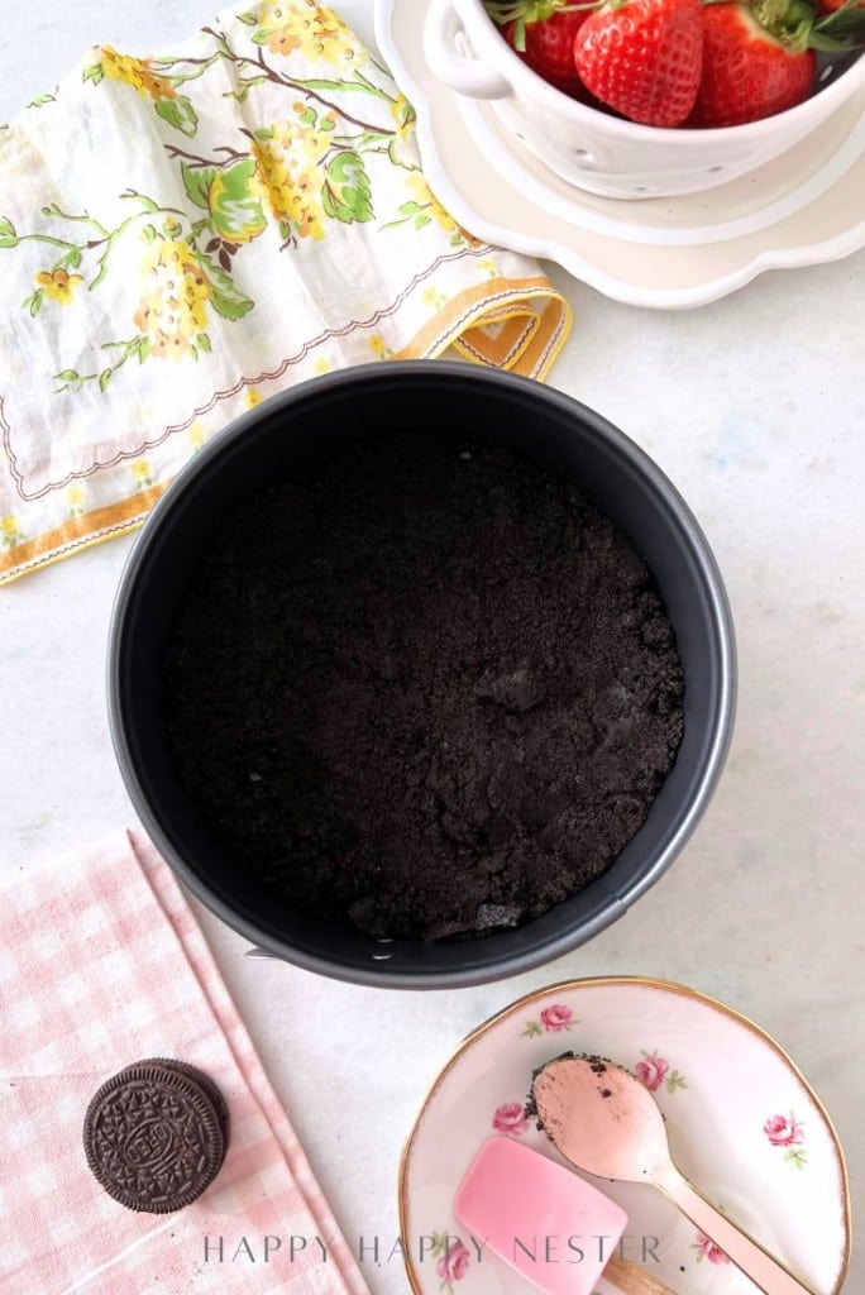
Check whether the width of the dark cookie crumb crust is under 27 centimeters.
[1] Yes
[2] No
1

depth of the oreo cookie
[1] 99 centimeters
[2] 29 centimeters
[3] 54 centimeters
[4] 180 centimeters
3

Measure the width of the oreo cookie from the image. (Unit: centimetres) Round it.
5 centimeters.

Work out how far the dark cookie crumb crust is from the camera's viewpoint.
[1] 52 centimeters
[2] 34 centimeters
1

The oreo cookie seen at [157, 1135] is how far from the dark cookie crumb crust seen at [421, 689]?
[1] 17 centimeters
[2] 10 centimeters
[3] 27 centimeters
1

